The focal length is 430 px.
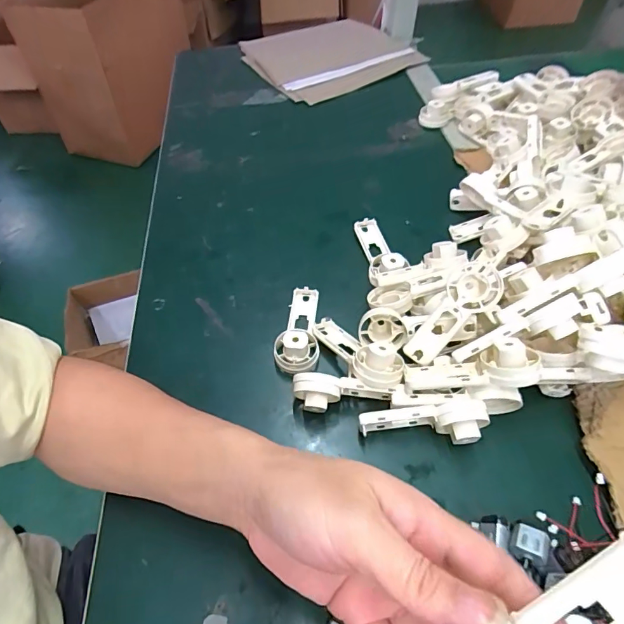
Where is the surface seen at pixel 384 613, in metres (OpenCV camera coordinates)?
(0.032, 0.140, 0.204)

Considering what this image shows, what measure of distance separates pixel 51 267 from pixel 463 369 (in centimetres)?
183.1

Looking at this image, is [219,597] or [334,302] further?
[334,302]

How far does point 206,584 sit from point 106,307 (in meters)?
0.961

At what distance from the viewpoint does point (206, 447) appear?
24.0cm

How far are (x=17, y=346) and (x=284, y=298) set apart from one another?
0.784 feet

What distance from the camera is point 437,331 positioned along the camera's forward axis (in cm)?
36.7

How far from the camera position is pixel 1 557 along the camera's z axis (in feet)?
0.925

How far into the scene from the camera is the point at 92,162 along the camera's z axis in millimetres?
1958

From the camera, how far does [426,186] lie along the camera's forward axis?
54.9 cm

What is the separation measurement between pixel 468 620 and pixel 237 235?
0.414m

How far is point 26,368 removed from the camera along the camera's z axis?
28.5cm

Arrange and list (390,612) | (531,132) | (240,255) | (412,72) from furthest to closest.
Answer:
(412,72)
(531,132)
(240,255)
(390,612)

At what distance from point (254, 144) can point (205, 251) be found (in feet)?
0.808

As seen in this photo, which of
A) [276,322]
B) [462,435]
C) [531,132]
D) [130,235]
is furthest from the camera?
[130,235]

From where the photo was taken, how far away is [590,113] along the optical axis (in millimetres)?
566

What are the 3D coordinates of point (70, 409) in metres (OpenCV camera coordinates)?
(-0.172, 0.069, 0.285)

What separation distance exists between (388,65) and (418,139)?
0.232 meters

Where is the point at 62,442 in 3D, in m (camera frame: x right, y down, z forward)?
(-0.176, 0.091, 0.281)

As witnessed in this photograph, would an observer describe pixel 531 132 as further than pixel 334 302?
Yes

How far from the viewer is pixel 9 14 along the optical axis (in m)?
1.738

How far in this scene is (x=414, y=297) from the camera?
0.397 metres

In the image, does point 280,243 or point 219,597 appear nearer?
point 219,597
